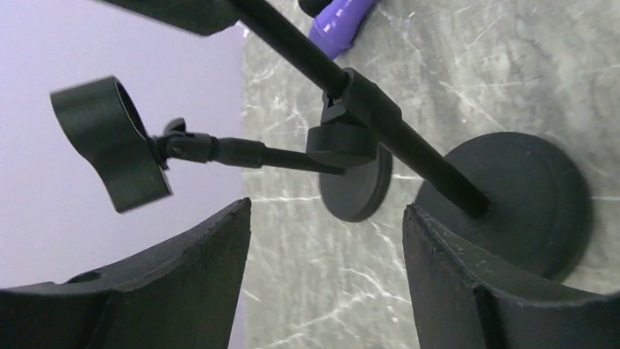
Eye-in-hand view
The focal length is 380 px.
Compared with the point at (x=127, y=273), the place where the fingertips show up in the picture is higher.
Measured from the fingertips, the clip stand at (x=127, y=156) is 0.194 m away.
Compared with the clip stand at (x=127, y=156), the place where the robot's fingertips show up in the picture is lower.
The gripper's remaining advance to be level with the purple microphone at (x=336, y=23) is 0.295 m.
